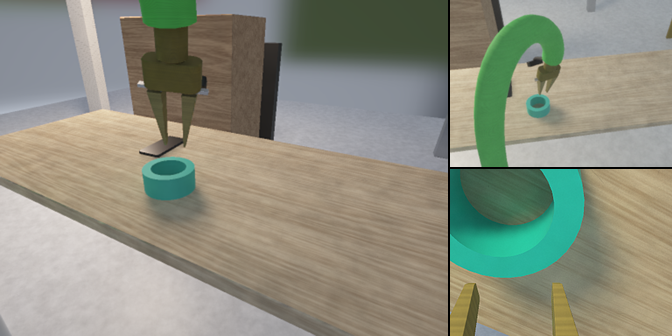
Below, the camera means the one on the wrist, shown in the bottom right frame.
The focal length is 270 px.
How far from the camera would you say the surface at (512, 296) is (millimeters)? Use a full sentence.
Along the camera's viewing axis, the surface at (512, 296) is 270 mm out.

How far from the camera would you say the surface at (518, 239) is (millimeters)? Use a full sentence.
Along the camera's viewing axis, the surface at (518, 239) is 203 mm out.

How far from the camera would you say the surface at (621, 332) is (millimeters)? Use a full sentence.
Along the camera's viewing axis, the surface at (621, 332) is 292 mm out.

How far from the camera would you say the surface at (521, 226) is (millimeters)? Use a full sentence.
Along the camera's viewing axis, the surface at (521, 226) is 222 mm out.

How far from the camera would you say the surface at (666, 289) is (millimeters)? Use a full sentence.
Along the camera's viewing axis, the surface at (666, 289) is 260 mm out.

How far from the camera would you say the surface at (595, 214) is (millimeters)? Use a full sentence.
Along the camera's viewing axis, the surface at (595, 214) is 220 mm out.

